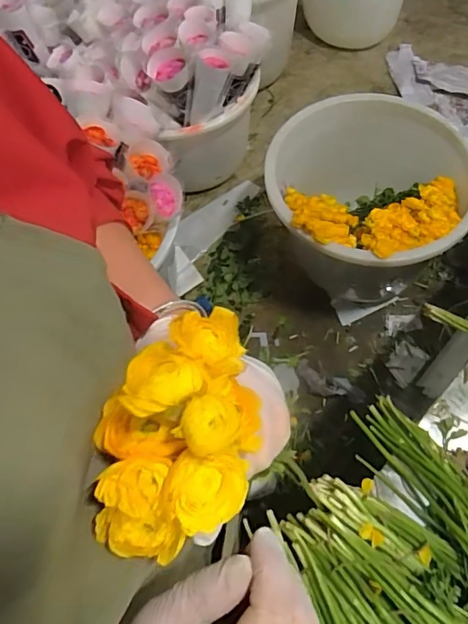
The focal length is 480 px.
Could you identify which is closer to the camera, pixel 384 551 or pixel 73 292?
pixel 73 292

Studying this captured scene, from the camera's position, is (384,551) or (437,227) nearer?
(384,551)

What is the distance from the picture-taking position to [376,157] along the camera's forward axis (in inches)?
53.76

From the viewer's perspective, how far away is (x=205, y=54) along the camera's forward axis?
119.5 centimetres

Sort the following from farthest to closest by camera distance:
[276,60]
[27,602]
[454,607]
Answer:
[276,60] → [454,607] → [27,602]

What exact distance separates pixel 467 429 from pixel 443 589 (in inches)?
7.08

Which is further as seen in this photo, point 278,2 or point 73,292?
point 278,2

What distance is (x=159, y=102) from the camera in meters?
1.313

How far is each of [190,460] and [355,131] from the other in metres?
1.360

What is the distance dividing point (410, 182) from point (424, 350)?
1.726ft

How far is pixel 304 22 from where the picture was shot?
2.060m

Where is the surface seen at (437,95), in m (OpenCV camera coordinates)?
(0.913, -0.983, 1.882)

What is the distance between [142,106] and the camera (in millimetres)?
1242

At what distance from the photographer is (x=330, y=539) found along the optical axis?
1.748 feet

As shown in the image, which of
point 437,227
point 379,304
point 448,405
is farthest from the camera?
point 379,304

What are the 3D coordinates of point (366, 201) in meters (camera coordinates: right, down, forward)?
(0.437, -0.370, 1.454)

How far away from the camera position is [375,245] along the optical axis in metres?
1.070

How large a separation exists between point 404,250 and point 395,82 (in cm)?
133.2

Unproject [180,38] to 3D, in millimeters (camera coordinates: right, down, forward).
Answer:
(-135, -748, 1238)

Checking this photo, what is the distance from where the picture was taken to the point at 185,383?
19.6 cm

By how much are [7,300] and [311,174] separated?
139.4 cm

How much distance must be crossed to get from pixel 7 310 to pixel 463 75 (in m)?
2.286

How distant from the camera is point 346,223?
1.116 m
